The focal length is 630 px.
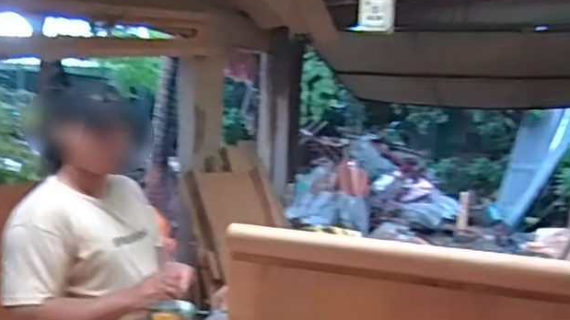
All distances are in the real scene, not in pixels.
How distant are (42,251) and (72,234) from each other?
0.288 ft

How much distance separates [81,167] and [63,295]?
0.330 m

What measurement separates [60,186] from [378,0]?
2.929 ft

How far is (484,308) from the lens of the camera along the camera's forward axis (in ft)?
2.202

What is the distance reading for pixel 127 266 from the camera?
1.525 meters

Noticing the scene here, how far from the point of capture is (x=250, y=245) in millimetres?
739

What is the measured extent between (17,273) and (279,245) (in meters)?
0.866

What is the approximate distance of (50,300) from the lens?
1421 millimetres

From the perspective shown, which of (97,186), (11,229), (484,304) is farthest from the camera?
(97,186)

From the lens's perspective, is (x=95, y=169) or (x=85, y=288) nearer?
(x=85, y=288)

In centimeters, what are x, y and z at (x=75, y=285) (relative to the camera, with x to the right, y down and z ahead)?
(-48.3, 29.0, 146.0)

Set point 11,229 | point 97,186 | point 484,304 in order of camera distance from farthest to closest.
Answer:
point 97,186
point 11,229
point 484,304

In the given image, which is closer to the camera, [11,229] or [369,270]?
[369,270]

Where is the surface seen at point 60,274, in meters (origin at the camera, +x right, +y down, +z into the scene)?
(-0.509, 0.259, 1.429)

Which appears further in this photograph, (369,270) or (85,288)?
(85,288)

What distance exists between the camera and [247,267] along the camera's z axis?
0.736 meters

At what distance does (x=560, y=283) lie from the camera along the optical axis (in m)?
0.625

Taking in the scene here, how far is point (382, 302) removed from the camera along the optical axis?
722mm

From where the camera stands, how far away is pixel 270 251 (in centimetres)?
73.8

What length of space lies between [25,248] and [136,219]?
0.340m

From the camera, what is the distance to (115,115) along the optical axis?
1.631 metres

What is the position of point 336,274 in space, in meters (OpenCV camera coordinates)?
(0.060, 0.133, 0.734)

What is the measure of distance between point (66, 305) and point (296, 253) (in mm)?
897
